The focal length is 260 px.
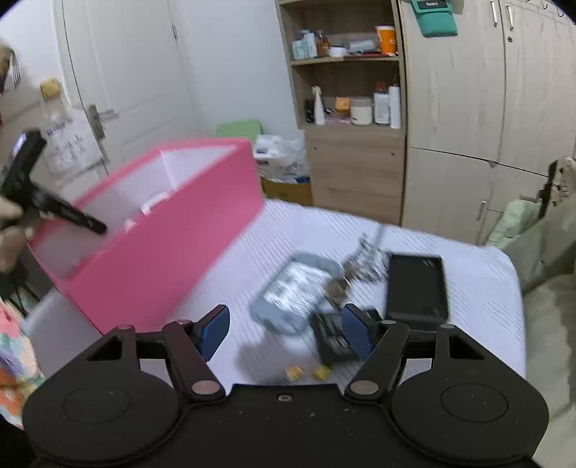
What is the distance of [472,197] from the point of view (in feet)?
2.92

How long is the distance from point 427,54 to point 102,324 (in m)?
1.09

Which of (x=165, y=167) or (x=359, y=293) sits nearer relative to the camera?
(x=359, y=293)

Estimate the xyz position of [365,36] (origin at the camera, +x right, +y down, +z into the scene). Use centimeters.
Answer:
(38.1, -98.7, 90.3)

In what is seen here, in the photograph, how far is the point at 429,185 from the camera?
3.187 feet

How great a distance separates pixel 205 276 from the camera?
0.989 feet

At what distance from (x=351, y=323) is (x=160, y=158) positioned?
0.45 meters

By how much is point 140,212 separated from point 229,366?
1.079 ft

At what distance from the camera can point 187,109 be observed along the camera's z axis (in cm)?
151.5

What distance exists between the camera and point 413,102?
2.605 ft

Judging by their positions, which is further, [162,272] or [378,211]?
[378,211]

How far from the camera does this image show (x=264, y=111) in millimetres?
1483

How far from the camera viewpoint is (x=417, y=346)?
80 millimetres

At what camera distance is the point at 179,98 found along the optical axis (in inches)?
56.41

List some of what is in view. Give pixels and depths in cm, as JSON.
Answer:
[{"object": "black case", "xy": [416, 286], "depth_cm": 22.5}, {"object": "bed", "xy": [467, 288], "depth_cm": 22.5}]

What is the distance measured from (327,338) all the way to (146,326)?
0.562 feet

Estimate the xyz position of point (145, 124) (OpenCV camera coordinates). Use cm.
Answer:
(-79.5, -72.2, 127.1)

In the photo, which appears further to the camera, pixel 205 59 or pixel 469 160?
pixel 205 59
